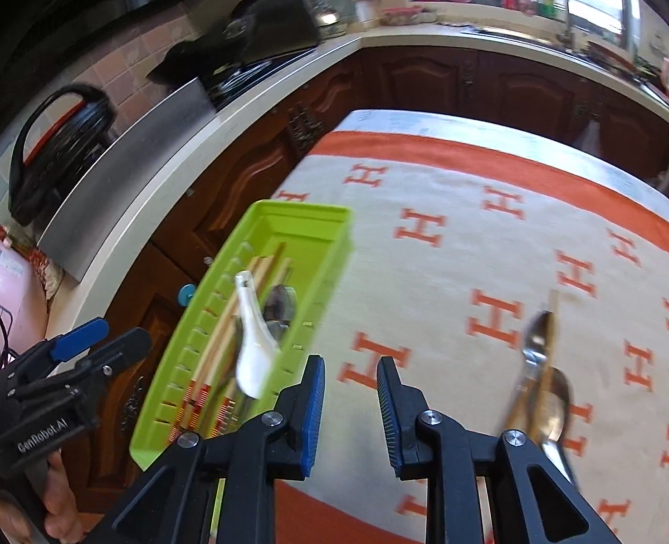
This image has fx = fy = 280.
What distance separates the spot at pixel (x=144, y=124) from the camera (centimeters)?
roughly 29 centimeters
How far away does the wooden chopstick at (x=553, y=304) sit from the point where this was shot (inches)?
roughly 8 inches
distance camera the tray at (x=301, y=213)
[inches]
roughly 11 inches
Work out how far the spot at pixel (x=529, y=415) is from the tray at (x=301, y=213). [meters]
roughly 0.28 meters
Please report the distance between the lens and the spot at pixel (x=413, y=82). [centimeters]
roughly 71 centimeters
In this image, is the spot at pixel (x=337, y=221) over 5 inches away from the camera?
yes
